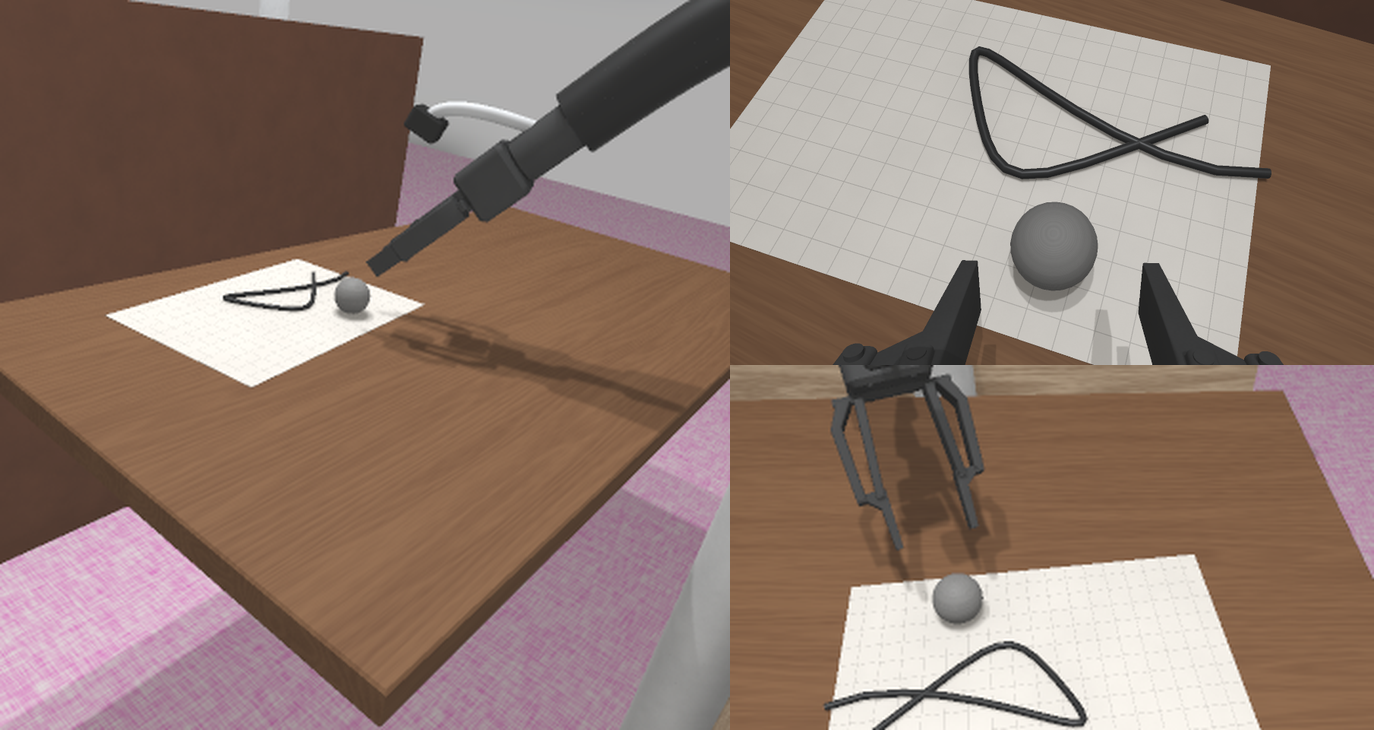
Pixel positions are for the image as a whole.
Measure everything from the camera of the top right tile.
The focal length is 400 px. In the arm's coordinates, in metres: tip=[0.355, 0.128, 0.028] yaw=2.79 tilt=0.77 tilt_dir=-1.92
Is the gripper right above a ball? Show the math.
Ball: pixel (1053, 246)
Going straight down, the gripper lands at: (1059, 308)
Offset right in the picture ≈ -0.003 m
Offset up in the picture ≈ 0.022 m
Picture right, in the arm's axes = (cos(yaw), sin(yaw)) = (cos(2.79), sin(2.79)) = (-0.939, 0.344)
Picture up, in the arm's axes = (-sin(yaw), cos(yaw)) = (-0.344, -0.939)
Move = offset right × picture right + offset up × picture up = -0.003 × (-0.939, 0.344) + 0.022 × (-0.344, -0.939) = (-0.005, -0.022) m
Target = tip + move = (0.355, 0.128) + (-0.005, -0.022) = (0.350, 0.106) m
Length of the move = √((-0.005)² + (-0.022)²) = 0.023 m
Lined up (within 0.02 m)? 0.023 ≥ 0.02, so no
